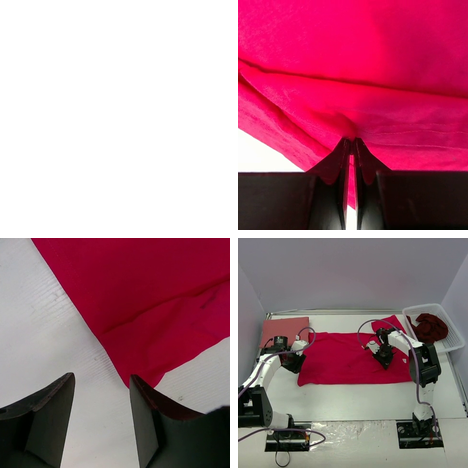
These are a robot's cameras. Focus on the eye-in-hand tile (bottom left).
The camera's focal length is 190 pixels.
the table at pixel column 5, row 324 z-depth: 21.0 cm
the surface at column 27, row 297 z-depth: 19.9 cm
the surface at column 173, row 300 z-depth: 19.2 cm
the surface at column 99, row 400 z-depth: 24.7 cm
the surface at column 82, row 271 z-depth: 18.6 cm
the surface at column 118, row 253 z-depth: 17.8 cm
